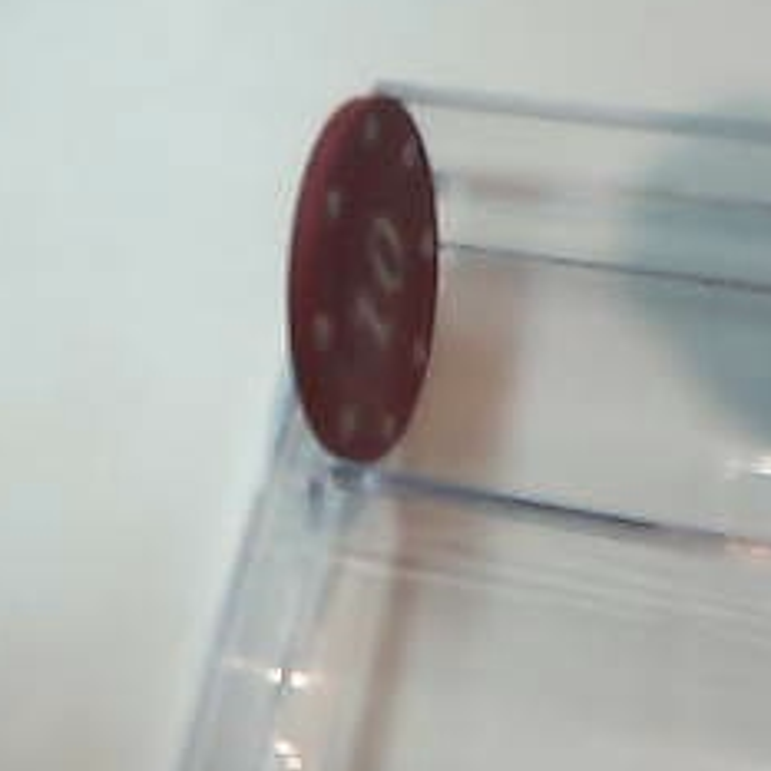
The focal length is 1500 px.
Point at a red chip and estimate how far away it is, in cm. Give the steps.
Position in the image: (365, 246)
Edge pixels: (352, 457), (373, 97)
Size in the image = sqrt((373 - 352)^2 + (457 - 97)^2) = 361 px
Physical size ≈ 3.6 cm
Distance from the camera = focal length * physical size / size in the image = 1500 * 3.6 / 361 = 15.0 cm
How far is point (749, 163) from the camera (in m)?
0.181
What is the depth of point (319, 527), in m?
0.167
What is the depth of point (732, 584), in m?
0.157
